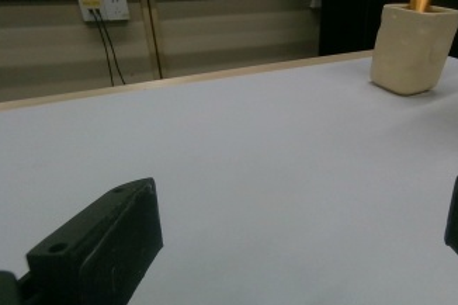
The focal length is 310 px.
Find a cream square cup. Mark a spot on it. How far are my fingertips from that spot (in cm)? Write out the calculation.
Where the fingertips would meet: pixel (298, 189), depth ≈ 11.4 cm
Cream square cup: pixel (416, 34), depth ≈ 38.6 cm
Ahead = object depth − fingertip depth = 38.6 − 11.4 = 27.2 cm
Right of the fingertips ≈ 17.3 cm
Down from the fingertips ≈ -17.9 cm
Straight-line distance = √(ahead² + right² + down²) = √(27.2² + 17.3² + (-17.9)²) = 36.9 cm
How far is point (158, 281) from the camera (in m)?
0.179
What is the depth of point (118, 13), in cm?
122.3
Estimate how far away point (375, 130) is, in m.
0.346
